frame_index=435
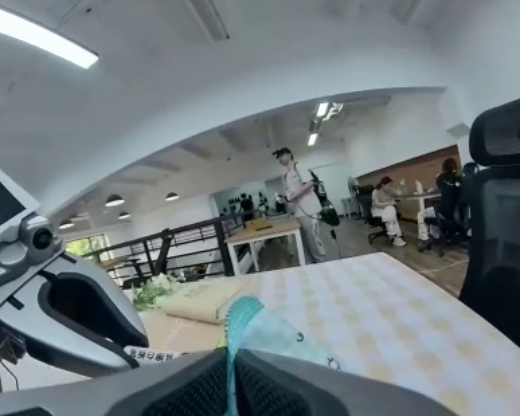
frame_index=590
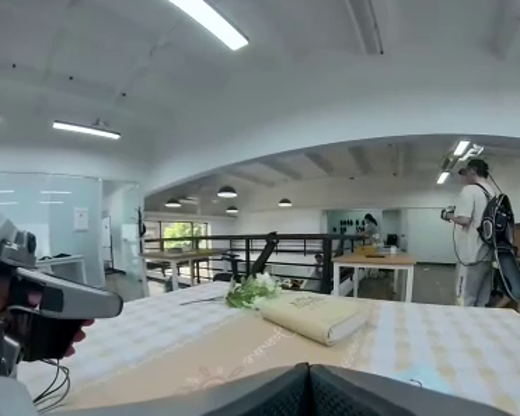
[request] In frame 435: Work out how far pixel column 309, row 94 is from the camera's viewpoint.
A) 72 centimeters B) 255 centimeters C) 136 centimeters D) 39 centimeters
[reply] B
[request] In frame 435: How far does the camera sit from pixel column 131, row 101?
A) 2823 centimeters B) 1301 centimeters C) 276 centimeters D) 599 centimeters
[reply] C
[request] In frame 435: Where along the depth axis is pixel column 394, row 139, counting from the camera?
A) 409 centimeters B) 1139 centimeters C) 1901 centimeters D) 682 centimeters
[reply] A
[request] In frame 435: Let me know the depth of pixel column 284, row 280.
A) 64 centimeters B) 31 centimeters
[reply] A
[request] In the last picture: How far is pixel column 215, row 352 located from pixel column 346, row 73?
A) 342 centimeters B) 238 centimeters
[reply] A
